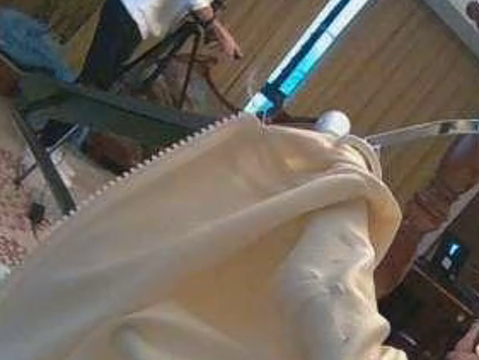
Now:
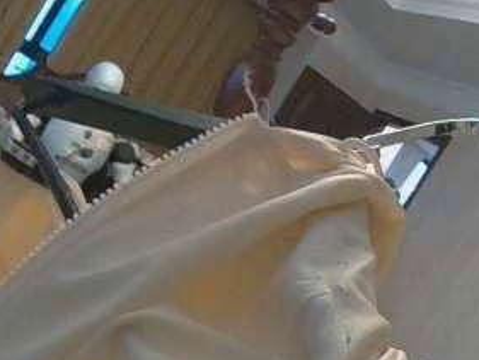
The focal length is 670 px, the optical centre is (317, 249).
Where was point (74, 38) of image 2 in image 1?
[311, 85]
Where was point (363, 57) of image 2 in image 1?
out of view
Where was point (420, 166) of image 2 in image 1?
out of view
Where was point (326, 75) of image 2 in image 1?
out of view
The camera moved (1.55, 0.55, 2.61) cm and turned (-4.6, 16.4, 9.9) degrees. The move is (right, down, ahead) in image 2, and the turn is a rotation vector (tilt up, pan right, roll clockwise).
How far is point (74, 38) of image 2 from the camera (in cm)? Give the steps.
In image 1: (311, 85)
Lens distortion: small
Without the rotation = (311, 85) rotated by (4.6, -16.4, -9.9) degrees = (76, 38)
Shift in x = 76 - 74 = 2 px, too small to triangulate
Depth by eye ≈ 502.6 cm
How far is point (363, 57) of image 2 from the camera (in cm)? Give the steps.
In image 1: out of view, so can't triangulate
Depth by eye ≈ 552.7 cm
